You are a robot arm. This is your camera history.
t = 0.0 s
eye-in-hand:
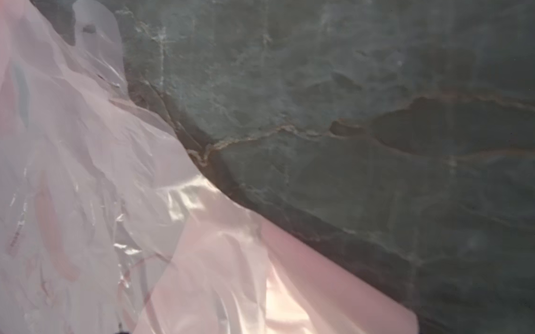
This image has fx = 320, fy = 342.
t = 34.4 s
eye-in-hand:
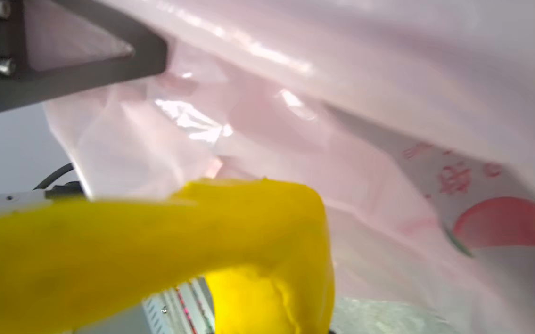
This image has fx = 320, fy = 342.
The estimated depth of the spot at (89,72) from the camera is 141 mm.
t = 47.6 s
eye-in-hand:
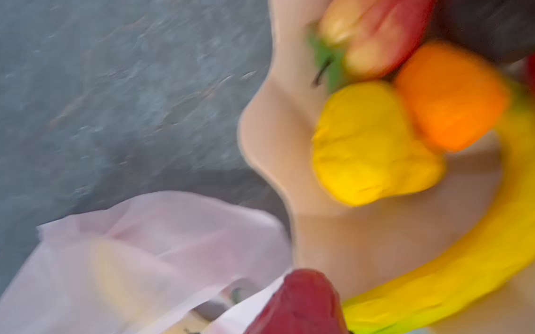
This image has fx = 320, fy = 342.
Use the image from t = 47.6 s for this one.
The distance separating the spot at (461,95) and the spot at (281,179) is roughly 107 mm.
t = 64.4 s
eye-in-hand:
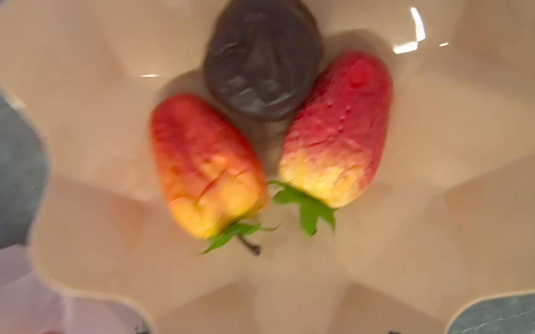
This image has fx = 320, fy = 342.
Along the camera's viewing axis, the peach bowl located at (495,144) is 148 mm out.
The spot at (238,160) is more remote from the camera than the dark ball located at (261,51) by 21 mm.
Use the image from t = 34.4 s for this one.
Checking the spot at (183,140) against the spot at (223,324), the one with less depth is the spot at (223,324).
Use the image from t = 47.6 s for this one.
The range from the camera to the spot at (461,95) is 164 mm.
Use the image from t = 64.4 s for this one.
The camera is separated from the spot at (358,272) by 181 mm.
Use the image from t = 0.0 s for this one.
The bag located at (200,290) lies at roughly 137 mm from the camera.
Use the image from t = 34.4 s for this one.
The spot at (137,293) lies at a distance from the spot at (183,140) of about 93 mm.
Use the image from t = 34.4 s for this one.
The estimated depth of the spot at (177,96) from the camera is 152 mm.
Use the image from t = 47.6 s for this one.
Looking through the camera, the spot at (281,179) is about 206 mm away.
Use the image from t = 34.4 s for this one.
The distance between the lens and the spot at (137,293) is 64 mm.
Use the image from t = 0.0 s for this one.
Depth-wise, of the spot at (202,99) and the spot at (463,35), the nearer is the spot at (463,35).
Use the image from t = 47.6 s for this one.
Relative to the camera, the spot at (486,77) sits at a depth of 165 mm.
